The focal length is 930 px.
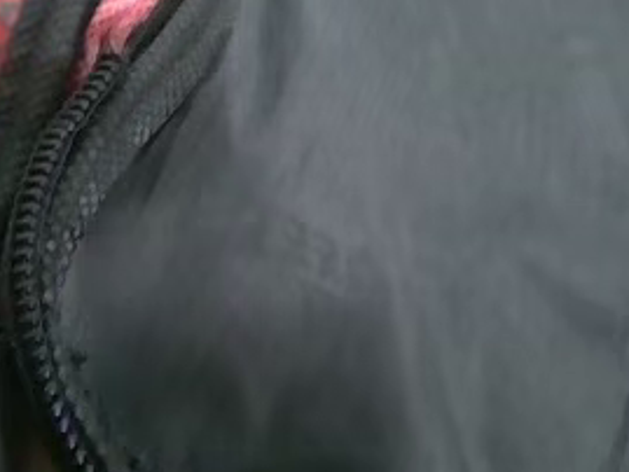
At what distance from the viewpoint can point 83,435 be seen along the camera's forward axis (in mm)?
88

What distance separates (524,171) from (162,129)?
7.5cm

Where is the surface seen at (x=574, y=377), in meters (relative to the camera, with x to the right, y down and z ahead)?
(0.041, 0.023, 0.146)

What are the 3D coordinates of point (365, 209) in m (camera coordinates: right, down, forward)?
(0.007, -0.004, 0.134)

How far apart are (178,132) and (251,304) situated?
23mm

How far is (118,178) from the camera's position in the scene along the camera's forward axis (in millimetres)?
105

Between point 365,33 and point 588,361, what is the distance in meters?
0.06

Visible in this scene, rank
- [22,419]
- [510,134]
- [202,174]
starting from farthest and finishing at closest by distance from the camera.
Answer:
[510,134], [202,174], [22,419]

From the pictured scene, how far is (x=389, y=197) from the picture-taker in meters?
0.14

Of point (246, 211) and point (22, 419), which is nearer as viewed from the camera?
point (22, 419)

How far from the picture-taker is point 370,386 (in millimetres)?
121

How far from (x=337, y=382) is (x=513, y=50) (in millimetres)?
88

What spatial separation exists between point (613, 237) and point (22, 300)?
0.12m

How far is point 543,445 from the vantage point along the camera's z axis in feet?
0.45

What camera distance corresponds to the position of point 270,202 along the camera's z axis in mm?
120

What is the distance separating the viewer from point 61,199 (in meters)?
0.10

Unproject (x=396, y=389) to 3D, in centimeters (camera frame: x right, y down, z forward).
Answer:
(1.1, 2.1, 12.5)

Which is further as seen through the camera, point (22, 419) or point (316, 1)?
point (316, 1)

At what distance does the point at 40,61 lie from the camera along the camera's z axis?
105mm

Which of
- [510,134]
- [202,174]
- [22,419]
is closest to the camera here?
[22,419]

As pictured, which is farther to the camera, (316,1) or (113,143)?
(316,1)

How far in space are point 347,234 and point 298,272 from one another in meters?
0.01

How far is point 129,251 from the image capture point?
0.10 meters
